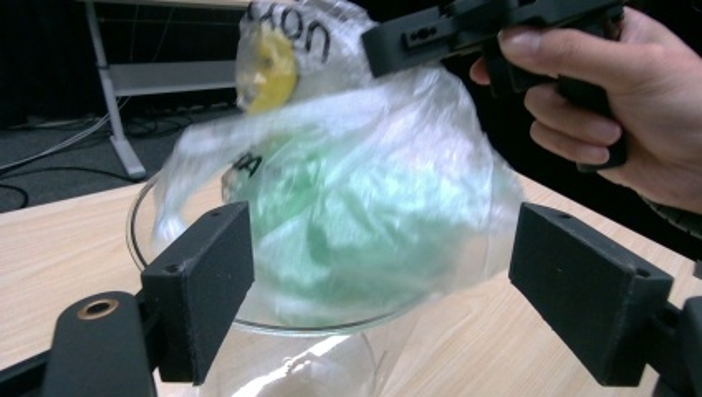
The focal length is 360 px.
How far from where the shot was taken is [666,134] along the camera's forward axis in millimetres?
167

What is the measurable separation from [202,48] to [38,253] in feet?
7.123

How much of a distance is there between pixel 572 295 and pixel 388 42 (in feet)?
0.466

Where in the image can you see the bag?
(373,205)

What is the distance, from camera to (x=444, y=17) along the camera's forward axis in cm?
17.4

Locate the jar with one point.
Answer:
[282,368]

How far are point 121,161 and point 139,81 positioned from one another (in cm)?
40.3

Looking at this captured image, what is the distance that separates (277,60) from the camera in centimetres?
18.5

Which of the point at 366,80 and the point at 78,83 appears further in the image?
the point at 78,83

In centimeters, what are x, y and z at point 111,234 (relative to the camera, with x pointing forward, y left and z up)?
(37.6, 25.2, -3.7)

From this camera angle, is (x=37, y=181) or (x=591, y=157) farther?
(x=37, y=181)

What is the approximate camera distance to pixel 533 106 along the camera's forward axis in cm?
20.3

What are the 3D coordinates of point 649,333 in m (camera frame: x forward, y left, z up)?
(0.066, -0.055, -0.025)

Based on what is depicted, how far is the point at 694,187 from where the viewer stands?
17.9 cm

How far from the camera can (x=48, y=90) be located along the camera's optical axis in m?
1.905

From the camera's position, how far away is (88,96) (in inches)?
79.91

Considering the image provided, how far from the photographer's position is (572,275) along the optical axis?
0.260ft

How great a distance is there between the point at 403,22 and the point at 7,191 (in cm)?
190.7

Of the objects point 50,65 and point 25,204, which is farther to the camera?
point 50,65
